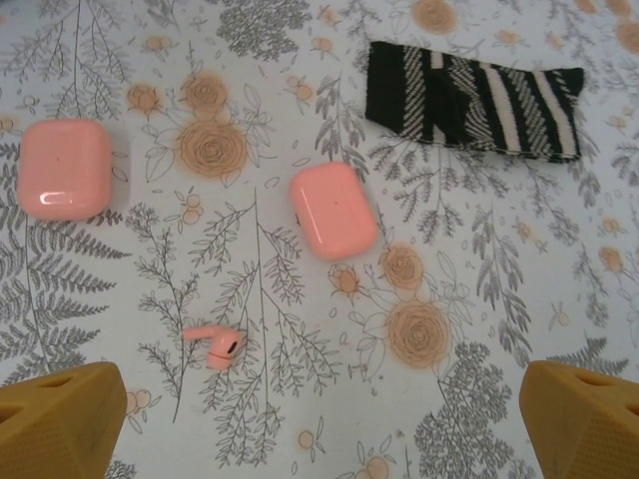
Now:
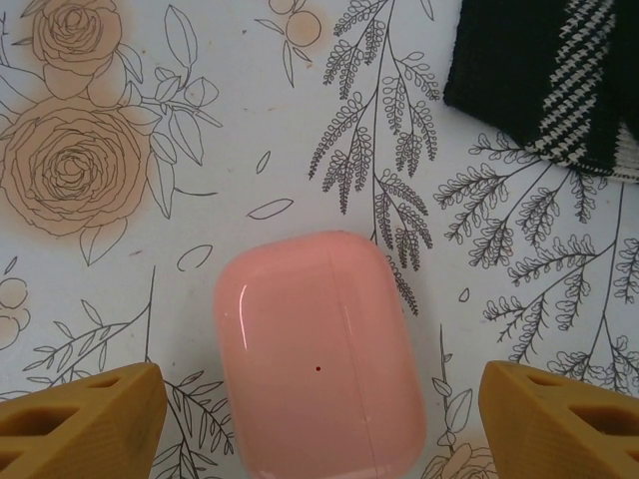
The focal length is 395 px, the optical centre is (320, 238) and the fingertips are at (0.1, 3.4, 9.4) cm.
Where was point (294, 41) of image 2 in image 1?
[300, 97]
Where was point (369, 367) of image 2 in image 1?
[354, 203]
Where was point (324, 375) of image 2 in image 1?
[338, 206]
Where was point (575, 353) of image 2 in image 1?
[431, 210]
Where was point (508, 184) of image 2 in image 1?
[395, 149]
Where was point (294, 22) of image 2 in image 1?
[299, 90]
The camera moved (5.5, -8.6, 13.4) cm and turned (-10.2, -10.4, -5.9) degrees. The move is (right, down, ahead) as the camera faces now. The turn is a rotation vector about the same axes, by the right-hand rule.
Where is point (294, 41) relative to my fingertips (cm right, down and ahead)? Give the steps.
Same point in image 1: (300, 97)
Lens distortion: small
Without the rotation = (300, 97) rotated by (10.2, 10.4, 5.9) degrees = (393, 12)
Parallax in x = 393 − 294 = 99 px
Pixels from centre = 393 − 320 = 73 px
Depth = (focal length × move right − pixels from centre × move ahead) ÷ parallax = (395 × 5.5 − 73 × 13.4) ÷ 99 = (2172.5 − 978.2) ÷ 99 = 1194.3 ÷ 99 = 12.1 cm
Right of the camera = (x − centre x) × depth ÷ focal length = (294 − 320) × 12.1 ÷ 395 = -0.8 cm
Down from the camera = (y − centre y) × depth ÷ focal length = (41 − 238) × 12.1 ÷ 395 = -6.0 cm
From the fingertips = (right, down, depth) − fingertips = (-0.8, -6.0, 12.1) − (0.1, 3.4, 9.4) = (-0.9, -9.4, 2.7) cm
Between the fingers? no
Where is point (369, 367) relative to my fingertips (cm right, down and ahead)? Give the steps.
Same point in image 1: (354, 203)
Lens distortion: small
Without the rotation = (354, 203) rotated by (10.2, 10.4, 5.9) degrees = (438, 135)
Parallax in y = 135 − 367 = -232 px
Pixels from centre = 135 − 238 = -103 px
Depth = (focal length × move down − pixels from centre × move ahead) ÷ parallax = (395 × (-8.6) − (-103) × 13.4) ÷ (-232) = (-3397 − (-1380.2)) ÷ (-232) = -2016.8 ÷ (-232) = 8.7 cm
Right of the camera = (x − centre x) × depth ÷ focal length = (369 − 320) × 8.7 ÷ 395 = 1.1 cm
Down from the camera = (y − centre y) × depth ÷ focal length = (367 − 238) × 8.7 ÷ 395 = 2.8 cm
From the fingertips = (right, down, depth) − fingertips = (1.1, 2.8, 8.7) − (0.1, 3.4, 9.4) = (1.0, -0.6, -0.7) cm
Between the fingers? yes
